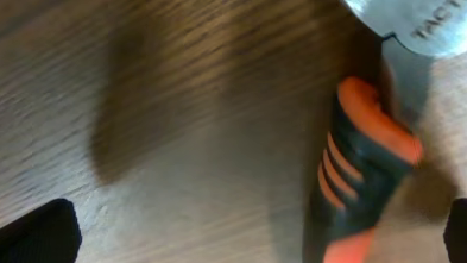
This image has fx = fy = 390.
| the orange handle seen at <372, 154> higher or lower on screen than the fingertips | Higher |
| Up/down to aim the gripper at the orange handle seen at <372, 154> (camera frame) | Up |
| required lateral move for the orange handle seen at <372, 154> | Right |
